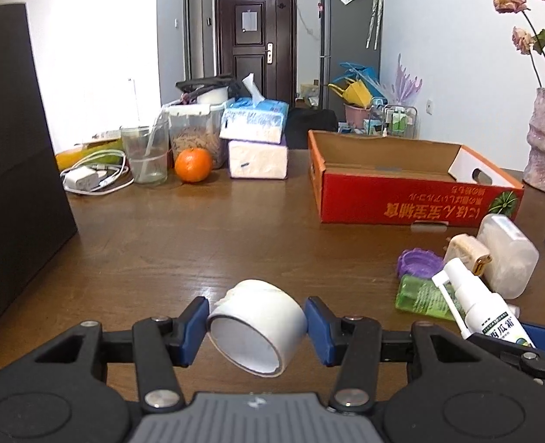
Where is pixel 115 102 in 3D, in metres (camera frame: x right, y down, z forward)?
(-1.407, -1.083, 2.558)

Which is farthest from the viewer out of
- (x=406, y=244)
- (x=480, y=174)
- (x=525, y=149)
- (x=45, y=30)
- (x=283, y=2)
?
(x=283, y=2)

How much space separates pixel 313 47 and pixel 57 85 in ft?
11.244

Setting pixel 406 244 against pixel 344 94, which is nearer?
pixel 406 244

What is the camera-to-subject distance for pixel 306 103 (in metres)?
4.292

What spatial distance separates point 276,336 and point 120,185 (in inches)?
20.10

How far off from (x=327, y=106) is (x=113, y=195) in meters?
2.891

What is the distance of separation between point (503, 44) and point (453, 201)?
1180 millimetres

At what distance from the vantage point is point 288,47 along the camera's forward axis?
13.943 feet

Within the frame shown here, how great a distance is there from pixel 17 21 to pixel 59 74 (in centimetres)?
301.2

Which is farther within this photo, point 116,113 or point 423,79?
point 116,113

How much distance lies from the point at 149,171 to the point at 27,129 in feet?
0.825

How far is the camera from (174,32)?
2.722 meters

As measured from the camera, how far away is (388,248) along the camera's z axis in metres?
0.378

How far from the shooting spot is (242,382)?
8.66 inches

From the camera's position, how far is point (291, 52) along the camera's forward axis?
4284 millimetres

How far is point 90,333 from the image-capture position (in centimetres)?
8.1

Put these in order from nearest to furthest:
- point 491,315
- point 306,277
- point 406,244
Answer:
1. point 491,315
2. point 306,277
3. point 406,244

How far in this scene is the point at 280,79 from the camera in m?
4.489

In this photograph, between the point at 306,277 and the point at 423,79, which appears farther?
the point at 423,79

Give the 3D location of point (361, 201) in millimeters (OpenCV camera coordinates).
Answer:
(115, -25, 411)

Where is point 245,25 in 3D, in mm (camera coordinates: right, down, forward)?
(-367, -2850, 4112)

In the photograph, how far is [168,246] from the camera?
379mm
